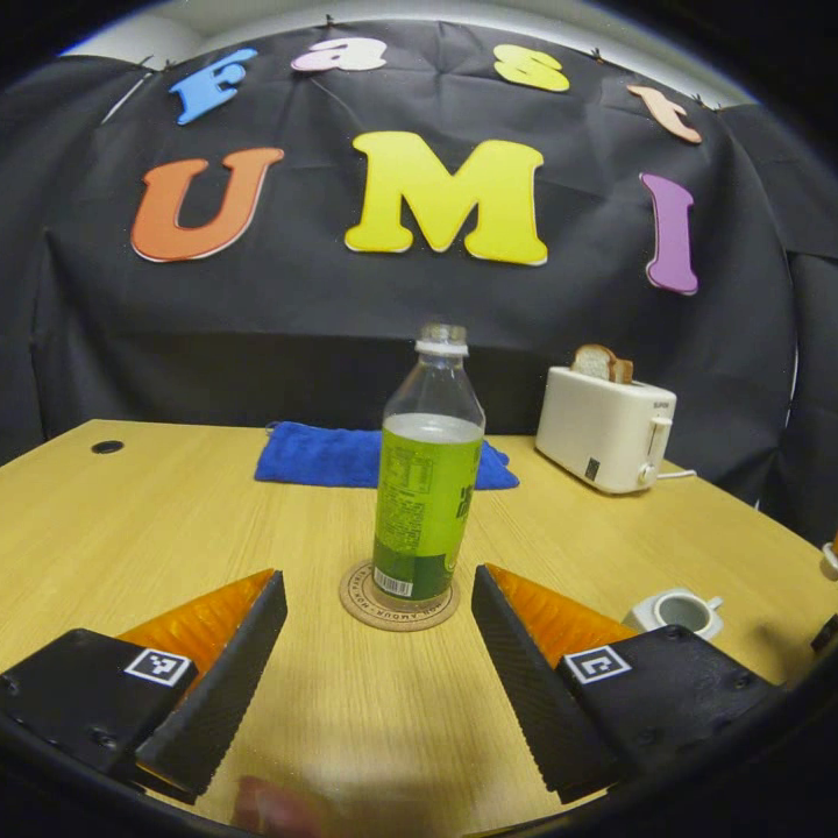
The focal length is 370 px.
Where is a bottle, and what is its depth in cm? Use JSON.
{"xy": [431, 414], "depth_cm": 18.6}
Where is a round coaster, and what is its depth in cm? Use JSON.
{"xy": [369, 609], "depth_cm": 21.9}
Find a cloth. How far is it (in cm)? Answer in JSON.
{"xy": [312, 455], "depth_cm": 47.4}
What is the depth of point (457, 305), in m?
0.529
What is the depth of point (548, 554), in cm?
29.3
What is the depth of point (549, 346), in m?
0.549
